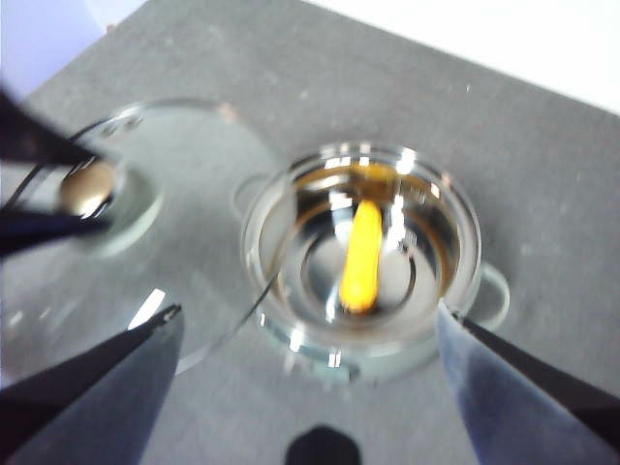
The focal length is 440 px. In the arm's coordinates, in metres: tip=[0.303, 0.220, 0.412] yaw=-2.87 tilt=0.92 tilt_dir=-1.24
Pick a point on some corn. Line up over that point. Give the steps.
Corn: pixel (360, 257)
Going straight down, the gripper lands at: (341, 444)
Error right in the image ≈ 0.025 m
Error up in the image ≈ 0.174 m
Image right, in the arm's axes = (cos(yaw), sin(yaw)) = (cos(-2.87), sin(-2.87)) = (-0.963, -0.268)
Image up, in the arm's axes = (-sin(yaw), cos(yaw)) = (0.268, -0.963)
Move = error right × image right + error up × image up = 0.025 × (-0.963, -0.268) + 0.174 × (0.268, -0.963) = (0.023, -0.174) m
New position = tip + move = (0.303, 0.220) + (0.023, -0.174) = (0.326, 0.046) m
Distance to move = √(0.023² + (-0.174)²) = 0.176 m
Lined up before moving (within 0.02 m)? 0.176 ≥ 0.02, so no
